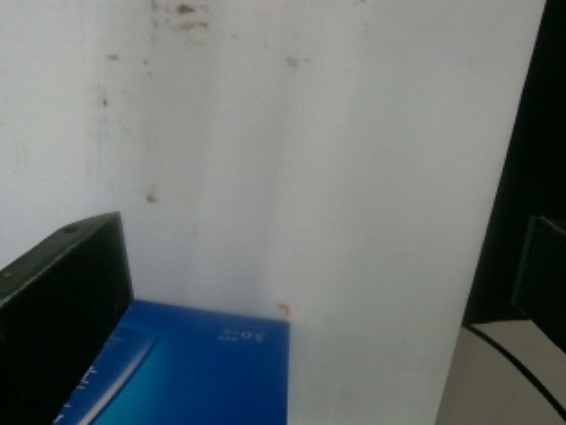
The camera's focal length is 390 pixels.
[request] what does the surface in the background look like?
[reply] plain white with some dark marks
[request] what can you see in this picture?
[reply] a blue box-like item with white markings, a white surface with dark smudges, and black gripper fingers at the sides.
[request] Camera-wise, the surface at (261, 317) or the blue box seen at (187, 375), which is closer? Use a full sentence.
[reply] Comparing the surface at (261, 317) and the blue box seen at (187, 375), the smaller distance from the camera belongs to the blue box seen at (187, 375).
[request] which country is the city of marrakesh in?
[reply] morocco
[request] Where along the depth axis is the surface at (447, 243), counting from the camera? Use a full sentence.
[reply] The camera sees the surface at (447, 243) at a depth of 30.2 cm.
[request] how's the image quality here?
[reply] it's a bit dim, soft and grainy, with washed-out detail.
